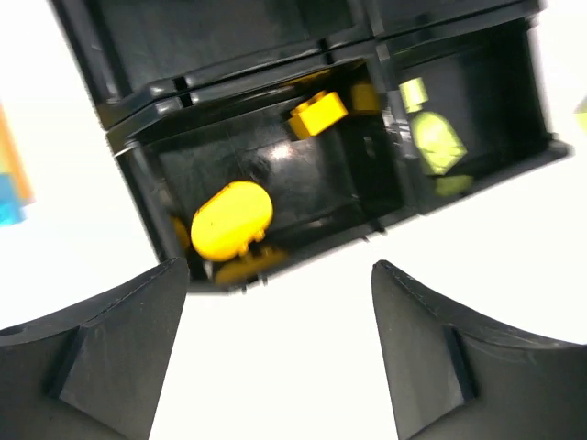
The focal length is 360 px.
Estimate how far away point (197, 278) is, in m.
0.238
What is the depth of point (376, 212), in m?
0.259
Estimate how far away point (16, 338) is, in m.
0.066
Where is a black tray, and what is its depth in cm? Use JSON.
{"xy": [337, 185], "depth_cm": 30.7}
